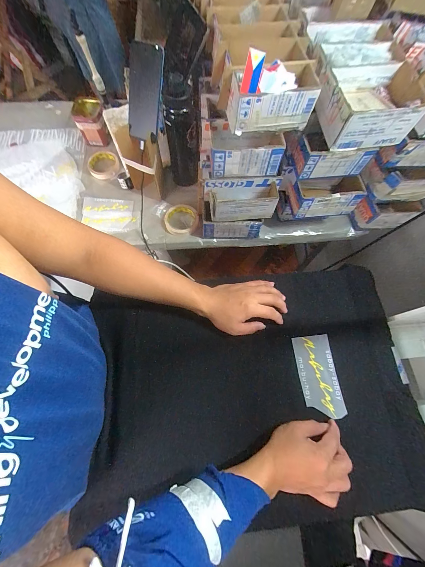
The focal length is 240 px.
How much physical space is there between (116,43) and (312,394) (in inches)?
63.78

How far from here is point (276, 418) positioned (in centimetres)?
40.4

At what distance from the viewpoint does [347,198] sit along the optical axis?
0.557m

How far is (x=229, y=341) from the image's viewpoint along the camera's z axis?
45.2cm

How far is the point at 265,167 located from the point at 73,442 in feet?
1.890

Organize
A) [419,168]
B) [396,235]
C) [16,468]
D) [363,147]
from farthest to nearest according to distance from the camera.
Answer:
[396,235] → [419,168] → [363,147] → [16,468]

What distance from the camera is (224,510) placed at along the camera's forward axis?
274mm

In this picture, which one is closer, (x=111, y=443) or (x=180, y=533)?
(x=180, y=533)

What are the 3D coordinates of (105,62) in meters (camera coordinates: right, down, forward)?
(-0.569, -1.169, 1.246)

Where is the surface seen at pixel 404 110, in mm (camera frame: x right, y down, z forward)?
(340, -306, 416)

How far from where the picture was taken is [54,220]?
29.1cm

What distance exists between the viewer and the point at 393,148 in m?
0.499

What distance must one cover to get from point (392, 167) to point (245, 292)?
47.7cm

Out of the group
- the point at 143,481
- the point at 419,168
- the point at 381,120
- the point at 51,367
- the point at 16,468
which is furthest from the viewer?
the point at 419,168

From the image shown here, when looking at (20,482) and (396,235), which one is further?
(396,235)

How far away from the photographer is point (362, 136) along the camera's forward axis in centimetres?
45.8

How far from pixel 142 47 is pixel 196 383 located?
675 millimetres

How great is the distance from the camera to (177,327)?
18.01 inches

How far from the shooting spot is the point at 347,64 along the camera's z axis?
1.489ft

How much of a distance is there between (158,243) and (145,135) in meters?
0.261

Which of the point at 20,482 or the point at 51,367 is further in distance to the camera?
the point at 51,367

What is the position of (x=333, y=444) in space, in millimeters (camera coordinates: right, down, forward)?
(178, 237, 347)

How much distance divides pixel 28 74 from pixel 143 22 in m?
1.375
